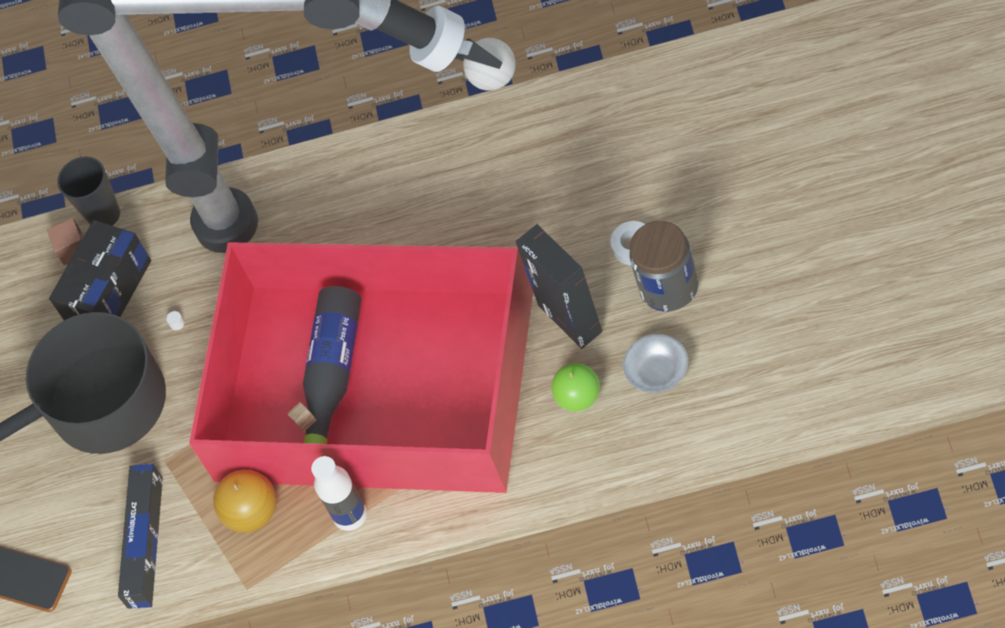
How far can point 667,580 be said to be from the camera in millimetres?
4343

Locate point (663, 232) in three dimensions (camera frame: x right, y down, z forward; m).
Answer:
(0.211, -0.106, 3.507)

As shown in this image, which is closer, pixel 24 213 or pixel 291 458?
pixel 291 458

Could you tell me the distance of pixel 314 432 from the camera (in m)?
3.538

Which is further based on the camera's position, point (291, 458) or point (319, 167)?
point (319, 167)

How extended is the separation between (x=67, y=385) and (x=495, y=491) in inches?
25.05

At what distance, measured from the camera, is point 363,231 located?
12.240ft

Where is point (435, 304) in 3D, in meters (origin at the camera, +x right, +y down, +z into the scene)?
(-0.091, -0.013, 3.649)

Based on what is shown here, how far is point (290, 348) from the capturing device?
365.8 centimetres

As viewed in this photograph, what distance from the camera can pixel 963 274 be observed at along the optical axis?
3528 mm

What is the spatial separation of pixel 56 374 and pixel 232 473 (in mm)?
339

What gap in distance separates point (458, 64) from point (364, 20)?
158.6 centimetres

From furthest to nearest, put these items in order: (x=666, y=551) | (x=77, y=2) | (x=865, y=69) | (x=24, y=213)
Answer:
(x=24, y=213) → (x=666, y=551) → (x=865, y=69) → (x=77, y=2)

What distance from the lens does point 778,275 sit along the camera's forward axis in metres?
3.578

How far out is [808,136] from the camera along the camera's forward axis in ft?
12.047

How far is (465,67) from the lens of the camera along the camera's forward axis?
134.84 inches

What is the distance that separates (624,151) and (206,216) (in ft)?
1.922
